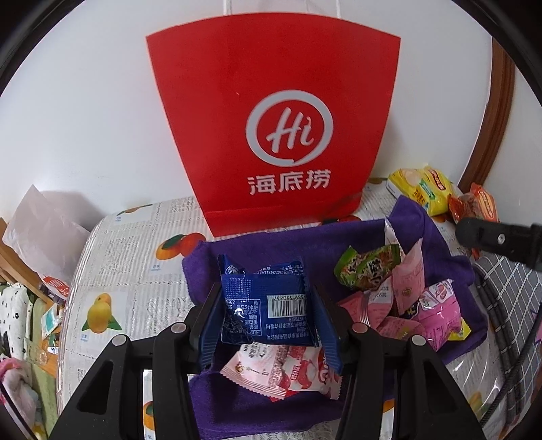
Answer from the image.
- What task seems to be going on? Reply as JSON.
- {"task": "putting packets into or taking them out of a purple divided tray"}
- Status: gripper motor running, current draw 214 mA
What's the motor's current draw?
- It's 214 mA.
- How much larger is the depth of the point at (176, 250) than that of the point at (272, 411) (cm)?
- About 14.9 centimeters
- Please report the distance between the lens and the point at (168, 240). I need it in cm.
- About 30.2 centimeters
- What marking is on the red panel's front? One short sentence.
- It has a pale circle with slanted letters inside and more lettering below.
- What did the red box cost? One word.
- Unknown
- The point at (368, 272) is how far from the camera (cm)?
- About 19.8 centimeters
